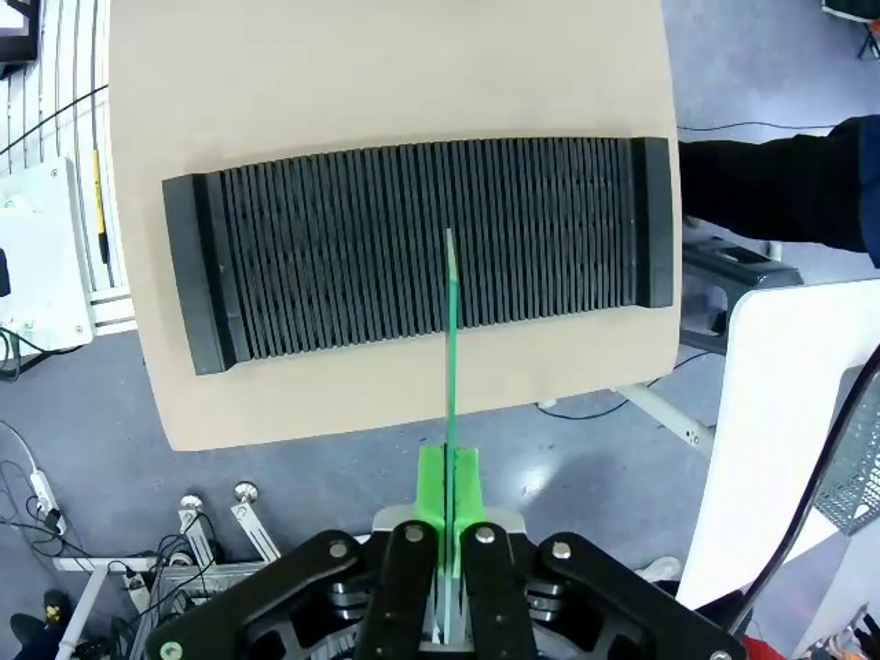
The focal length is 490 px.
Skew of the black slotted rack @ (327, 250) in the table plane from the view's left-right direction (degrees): 5°
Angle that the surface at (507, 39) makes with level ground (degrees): 0°
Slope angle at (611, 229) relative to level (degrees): 2°
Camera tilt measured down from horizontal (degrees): 70°
